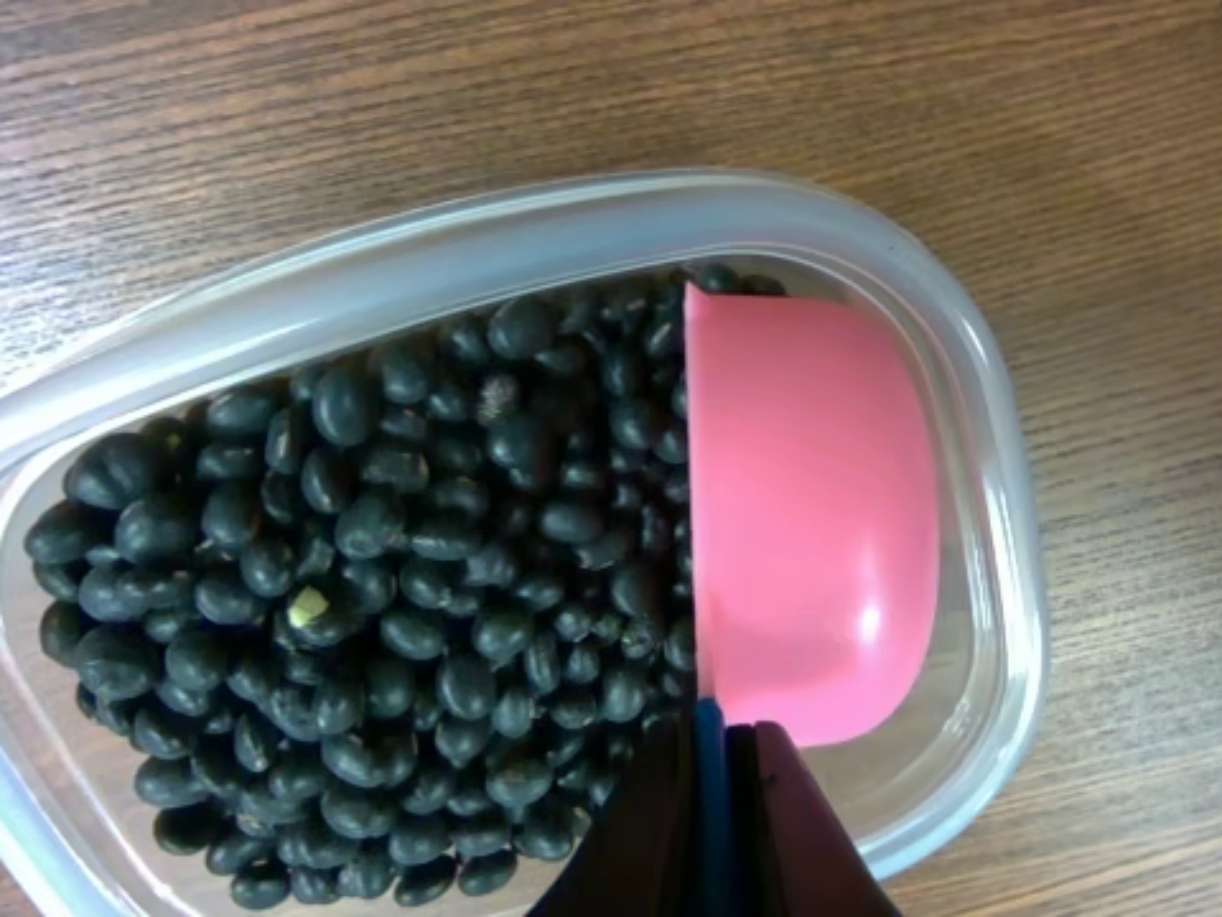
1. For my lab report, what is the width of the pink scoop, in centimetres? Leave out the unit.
3.5
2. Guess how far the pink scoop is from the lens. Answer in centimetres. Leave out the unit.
11.4
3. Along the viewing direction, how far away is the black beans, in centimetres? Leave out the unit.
12.6
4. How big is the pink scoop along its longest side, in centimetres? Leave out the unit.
6.6
